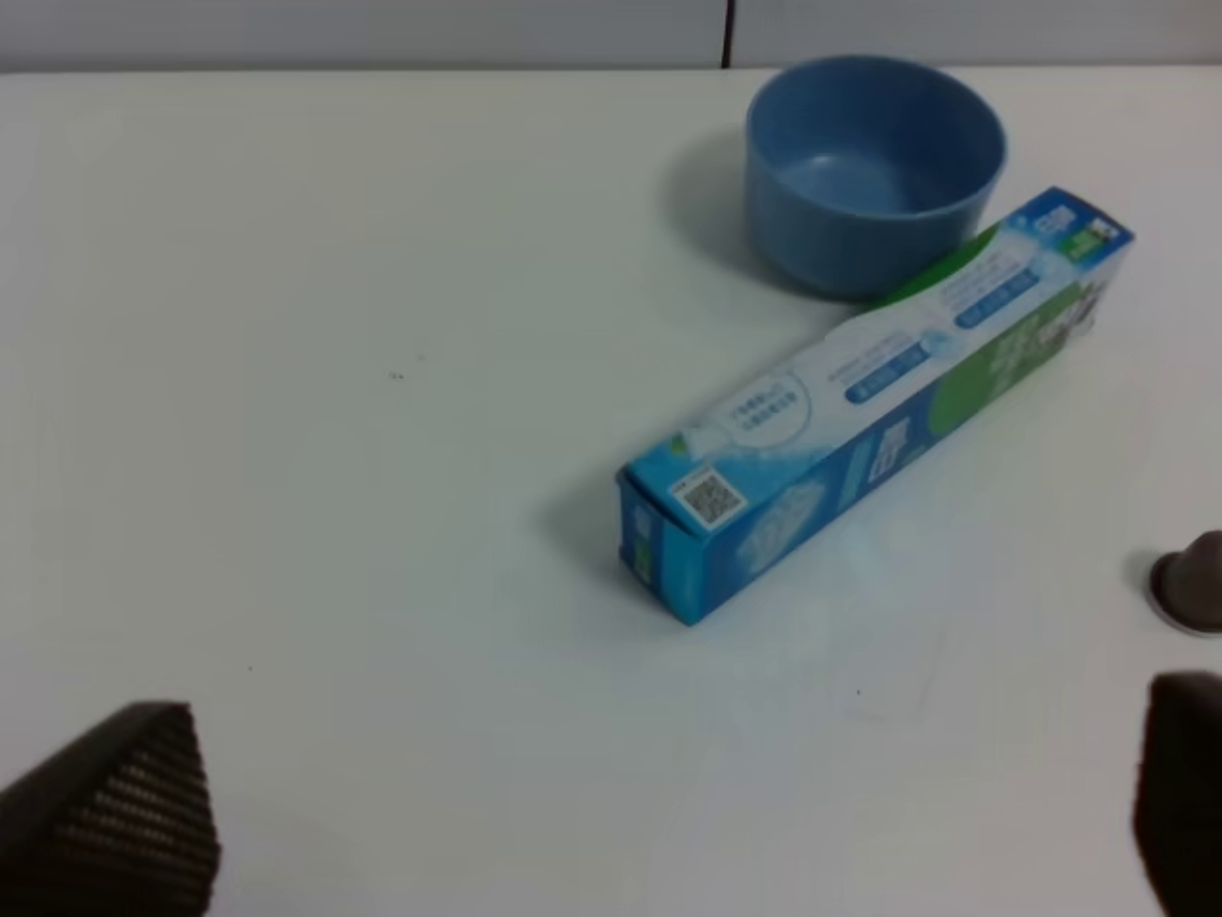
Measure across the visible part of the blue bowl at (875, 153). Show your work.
Physical size ≈ 10.6 cm
Opposite edges: (747, 177), (997, 177)
Size in the image = 997 - 747 = 250 px
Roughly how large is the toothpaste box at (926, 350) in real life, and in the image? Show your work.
Physical size ≈ 23.9 cm
Opposite edges: (630, 566), (1108, 218)
Size in the image = sqrt((1108 - 630)^2 + (566 - 218)^2) = 591 px
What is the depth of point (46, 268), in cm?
52.1
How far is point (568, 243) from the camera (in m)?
0.545
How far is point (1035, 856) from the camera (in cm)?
37.2
